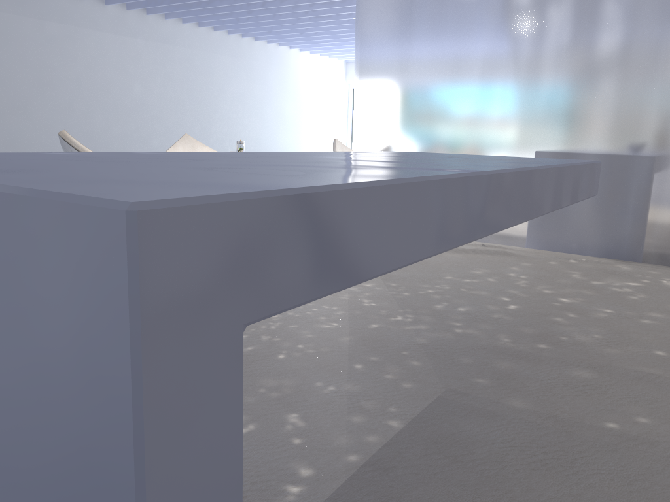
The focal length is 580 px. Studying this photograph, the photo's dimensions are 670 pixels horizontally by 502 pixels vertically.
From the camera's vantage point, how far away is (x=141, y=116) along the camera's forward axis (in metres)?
8.79

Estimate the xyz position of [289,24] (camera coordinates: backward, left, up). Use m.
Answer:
(-8.96, 0.70, 3.50)

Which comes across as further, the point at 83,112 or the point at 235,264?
the point at 83,112

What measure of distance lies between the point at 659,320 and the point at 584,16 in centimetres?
125

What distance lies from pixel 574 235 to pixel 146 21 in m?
8.16

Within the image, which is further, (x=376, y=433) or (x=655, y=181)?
(x=655, y=181)

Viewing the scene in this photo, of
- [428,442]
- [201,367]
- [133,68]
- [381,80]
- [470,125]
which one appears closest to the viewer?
[201,367]

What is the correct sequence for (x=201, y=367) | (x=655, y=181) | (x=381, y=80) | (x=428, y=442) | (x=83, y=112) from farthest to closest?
(x=83, y=112) > (x=381, y=80) > (x=655, y=181) > (x=428, y=442) > (x=201, y=367)

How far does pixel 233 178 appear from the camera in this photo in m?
0.35

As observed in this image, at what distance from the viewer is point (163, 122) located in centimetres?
916

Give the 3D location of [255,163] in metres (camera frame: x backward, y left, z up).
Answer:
(-0.53, 0.07, 0.08)

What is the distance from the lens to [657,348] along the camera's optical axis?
1.11 meters

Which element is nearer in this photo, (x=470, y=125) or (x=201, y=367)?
(x=201, y=367)

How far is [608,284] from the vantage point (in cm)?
161

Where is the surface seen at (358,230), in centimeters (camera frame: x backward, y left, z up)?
(-36, -1, 1)

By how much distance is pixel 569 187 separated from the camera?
876 millimetres

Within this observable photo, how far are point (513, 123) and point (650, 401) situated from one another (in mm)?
1589

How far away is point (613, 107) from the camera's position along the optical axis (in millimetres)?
2049

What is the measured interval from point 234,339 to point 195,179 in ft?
0.35

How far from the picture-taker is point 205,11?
8442mm

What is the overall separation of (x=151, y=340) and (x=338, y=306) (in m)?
1.04

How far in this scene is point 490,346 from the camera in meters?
1.07

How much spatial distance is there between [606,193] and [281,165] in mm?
1890
